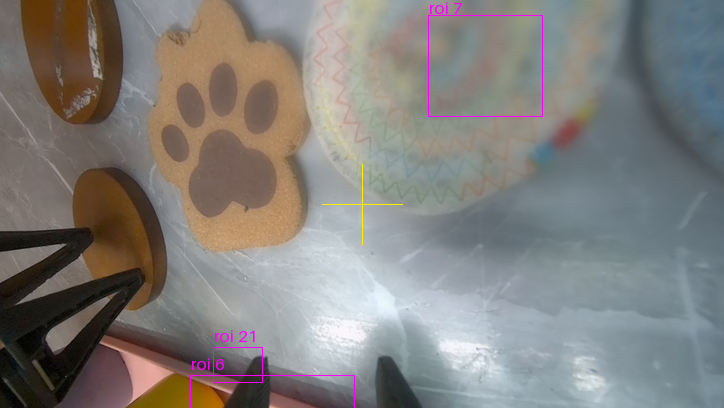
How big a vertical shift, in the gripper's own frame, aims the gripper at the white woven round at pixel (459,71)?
3.2 inches up
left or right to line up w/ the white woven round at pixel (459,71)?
right
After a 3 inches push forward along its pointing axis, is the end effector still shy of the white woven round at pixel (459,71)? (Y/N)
N
